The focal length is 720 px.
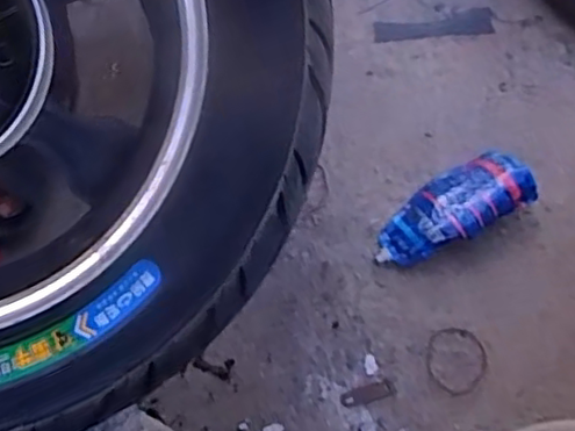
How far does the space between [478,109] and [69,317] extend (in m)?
0.871

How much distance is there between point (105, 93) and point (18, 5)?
2.38 inches

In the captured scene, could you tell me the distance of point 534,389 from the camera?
966mm

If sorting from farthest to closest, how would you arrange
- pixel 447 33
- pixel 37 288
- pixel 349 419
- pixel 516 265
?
1. pixel 447 33
2. pixel 516 265
3. pixel 349 419
4. pixel 37 288

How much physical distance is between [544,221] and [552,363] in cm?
18.5

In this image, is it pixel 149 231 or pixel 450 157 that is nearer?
pixel 149 231

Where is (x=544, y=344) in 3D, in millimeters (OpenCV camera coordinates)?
(314, 159, 990)

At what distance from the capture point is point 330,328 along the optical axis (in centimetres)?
94.3

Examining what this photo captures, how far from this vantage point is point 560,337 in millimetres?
996

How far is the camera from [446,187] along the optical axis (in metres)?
1.008

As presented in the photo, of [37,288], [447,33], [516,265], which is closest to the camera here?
[37,288]

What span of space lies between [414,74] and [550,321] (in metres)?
0.383

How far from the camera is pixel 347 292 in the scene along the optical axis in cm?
96.3

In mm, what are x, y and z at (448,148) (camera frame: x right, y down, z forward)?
(217, -95, 1049)

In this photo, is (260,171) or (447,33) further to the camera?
(447,33)

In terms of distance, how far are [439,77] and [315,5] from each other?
0.801m

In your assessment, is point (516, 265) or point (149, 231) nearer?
point (149, 231)

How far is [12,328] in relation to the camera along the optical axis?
31.9 centimetres

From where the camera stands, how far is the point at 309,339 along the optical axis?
933 millimetres

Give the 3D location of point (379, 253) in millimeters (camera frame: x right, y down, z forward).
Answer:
(114, 48, 981)

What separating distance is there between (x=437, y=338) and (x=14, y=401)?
71.7 centimetres

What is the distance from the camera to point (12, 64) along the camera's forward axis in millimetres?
342

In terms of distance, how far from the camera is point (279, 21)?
332 millimetres
